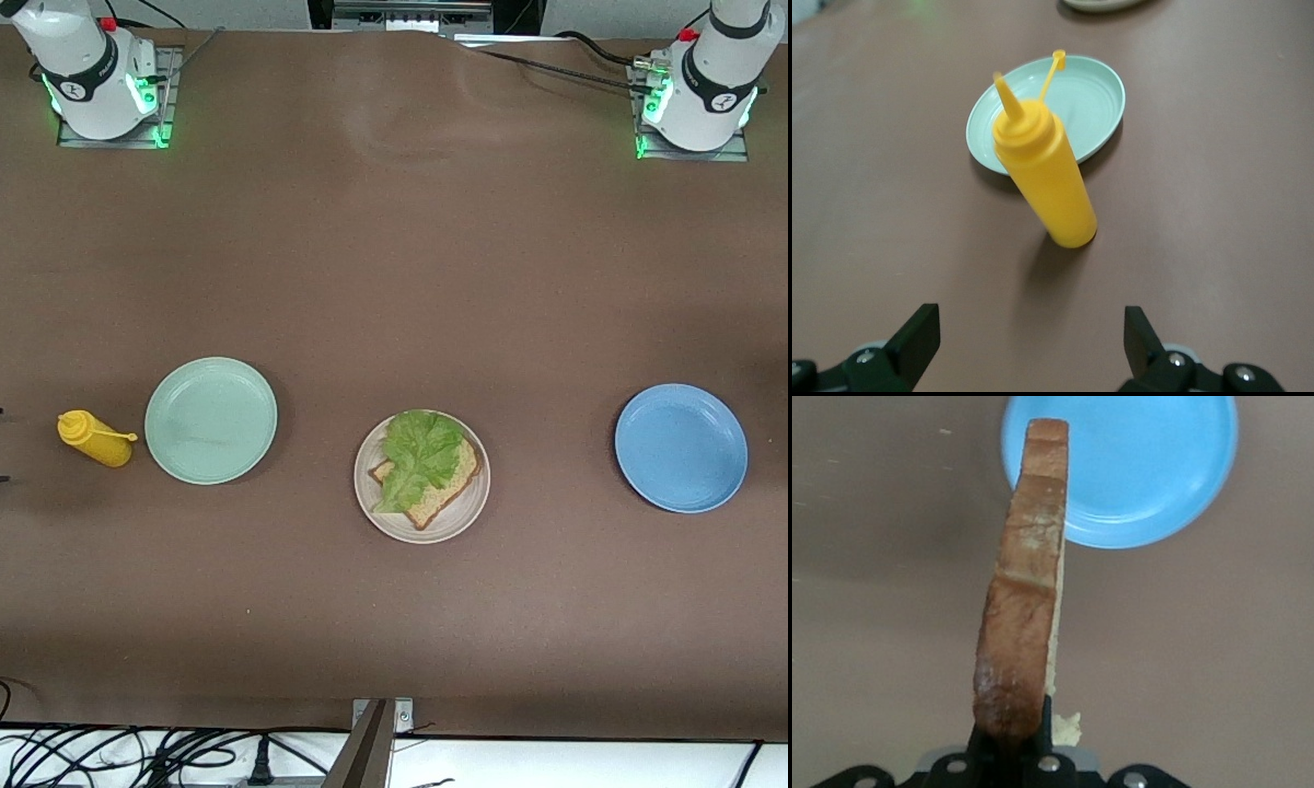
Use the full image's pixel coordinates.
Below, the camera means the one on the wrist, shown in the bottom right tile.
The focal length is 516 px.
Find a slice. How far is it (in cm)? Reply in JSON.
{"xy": [1023, 590], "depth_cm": 12.9}
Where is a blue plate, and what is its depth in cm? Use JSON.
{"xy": [1138, 431], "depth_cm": 45.5}
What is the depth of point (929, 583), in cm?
51.4
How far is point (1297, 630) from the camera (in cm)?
57.4
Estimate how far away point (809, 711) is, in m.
0.57
